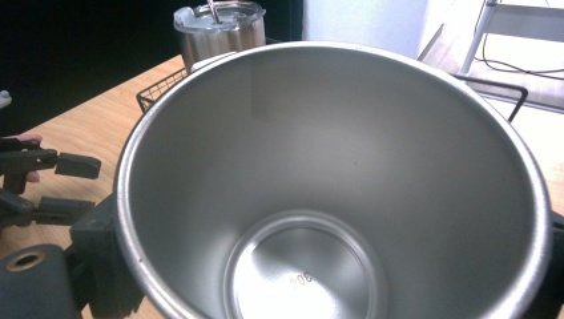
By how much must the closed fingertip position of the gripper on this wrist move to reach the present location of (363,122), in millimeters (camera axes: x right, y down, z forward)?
(23, -21, 1)

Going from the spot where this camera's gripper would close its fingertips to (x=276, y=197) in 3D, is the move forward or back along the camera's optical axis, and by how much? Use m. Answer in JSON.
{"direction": "forward", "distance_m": 0.029}

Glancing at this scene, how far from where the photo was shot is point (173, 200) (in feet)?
0.291

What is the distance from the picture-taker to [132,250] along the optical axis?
5.7 cm

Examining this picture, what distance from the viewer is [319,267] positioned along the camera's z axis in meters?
0.128

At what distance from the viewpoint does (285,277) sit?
0.124 meters

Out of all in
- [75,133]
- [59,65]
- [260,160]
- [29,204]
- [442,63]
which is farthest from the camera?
[442,63]

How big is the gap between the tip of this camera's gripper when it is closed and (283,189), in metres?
0.031

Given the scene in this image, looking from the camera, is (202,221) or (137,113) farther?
(137,113)

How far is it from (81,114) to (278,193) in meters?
0.483

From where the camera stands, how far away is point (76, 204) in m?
0.250

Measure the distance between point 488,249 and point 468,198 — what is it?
16 millimetres

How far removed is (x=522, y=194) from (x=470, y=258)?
0.022 meters

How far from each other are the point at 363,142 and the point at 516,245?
0.210 feet

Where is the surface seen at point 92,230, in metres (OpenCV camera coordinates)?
(-0.040, 0.015, 0.061)

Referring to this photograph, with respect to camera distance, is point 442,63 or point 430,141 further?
point 442,63

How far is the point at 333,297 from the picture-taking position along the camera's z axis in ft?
0.380

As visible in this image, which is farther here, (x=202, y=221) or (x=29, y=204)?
(x=29, y=204)

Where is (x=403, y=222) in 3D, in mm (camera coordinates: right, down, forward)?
(47, 24, 110)

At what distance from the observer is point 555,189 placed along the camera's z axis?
0.998ft

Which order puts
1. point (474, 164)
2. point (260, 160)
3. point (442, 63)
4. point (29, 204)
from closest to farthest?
point (474, 164), point (260, 160), point (29, 204), point (442, 63)

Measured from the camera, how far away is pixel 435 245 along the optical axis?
0.305 ft

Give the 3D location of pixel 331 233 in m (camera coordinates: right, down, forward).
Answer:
(0.024, 0.036, 0.140)

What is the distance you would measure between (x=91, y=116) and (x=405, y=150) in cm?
52.2

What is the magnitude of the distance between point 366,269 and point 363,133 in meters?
0.058

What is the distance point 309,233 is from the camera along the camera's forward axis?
0.142m

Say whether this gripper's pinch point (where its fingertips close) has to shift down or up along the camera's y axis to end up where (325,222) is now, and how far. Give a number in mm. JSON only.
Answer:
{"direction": "down", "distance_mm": 25}
